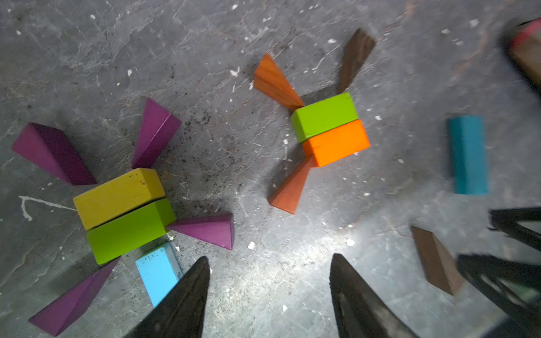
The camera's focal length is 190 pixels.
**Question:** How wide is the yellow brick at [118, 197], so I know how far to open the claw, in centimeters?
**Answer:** approximately 3.0 centimeters

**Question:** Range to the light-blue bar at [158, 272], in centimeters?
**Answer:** approximately 17.8 centimeters

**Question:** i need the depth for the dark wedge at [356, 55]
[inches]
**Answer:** approximately 7.9 inches

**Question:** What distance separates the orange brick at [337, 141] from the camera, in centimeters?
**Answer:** approximately 19.0 centimeters

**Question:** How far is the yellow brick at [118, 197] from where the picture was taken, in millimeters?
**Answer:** approximately 166 millimeters

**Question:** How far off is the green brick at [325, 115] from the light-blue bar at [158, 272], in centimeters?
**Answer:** approximately 21.5 centimeters

